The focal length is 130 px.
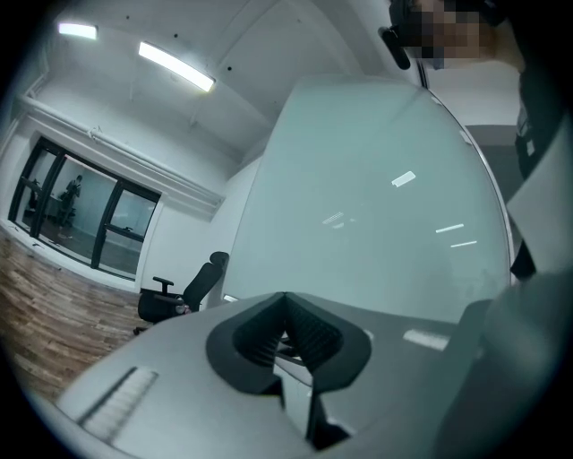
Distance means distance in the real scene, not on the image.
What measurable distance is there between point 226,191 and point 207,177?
0.489m

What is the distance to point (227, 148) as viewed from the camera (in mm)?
2428

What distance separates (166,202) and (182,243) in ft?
2.394

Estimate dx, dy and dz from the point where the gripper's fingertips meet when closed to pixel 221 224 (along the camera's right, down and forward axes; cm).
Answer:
(-91.8, -10.5, 168.2)

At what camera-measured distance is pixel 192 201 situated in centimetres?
206.8

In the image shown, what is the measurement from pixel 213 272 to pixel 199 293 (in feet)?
0.818

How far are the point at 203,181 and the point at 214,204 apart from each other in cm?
46.3

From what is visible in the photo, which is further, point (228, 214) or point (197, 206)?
point (197, 206)

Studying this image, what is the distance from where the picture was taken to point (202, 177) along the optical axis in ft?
6.885

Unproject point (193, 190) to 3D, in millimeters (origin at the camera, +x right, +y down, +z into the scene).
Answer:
(-1537, -628, 1949)

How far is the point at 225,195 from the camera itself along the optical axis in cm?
213.5

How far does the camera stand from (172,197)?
5.978 ft

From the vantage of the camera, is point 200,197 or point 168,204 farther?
point 200,197

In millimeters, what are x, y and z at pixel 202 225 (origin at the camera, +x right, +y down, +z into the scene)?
(-1492, -49, 2190)

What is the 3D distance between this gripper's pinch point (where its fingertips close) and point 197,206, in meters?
2.610

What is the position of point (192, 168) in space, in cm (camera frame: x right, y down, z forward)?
(-162.9, -104.1, 194.6)

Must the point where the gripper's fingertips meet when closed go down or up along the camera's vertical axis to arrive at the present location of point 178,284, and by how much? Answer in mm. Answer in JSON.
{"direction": "down", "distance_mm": 896}

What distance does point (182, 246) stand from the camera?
6.346ft

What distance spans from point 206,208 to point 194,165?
80.0cm

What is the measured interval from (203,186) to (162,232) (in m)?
1.003

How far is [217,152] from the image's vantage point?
2280mm

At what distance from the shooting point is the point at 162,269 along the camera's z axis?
166.3 cm

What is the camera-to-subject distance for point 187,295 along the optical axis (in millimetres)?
1137

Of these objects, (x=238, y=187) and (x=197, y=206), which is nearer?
(x=238, y=187)
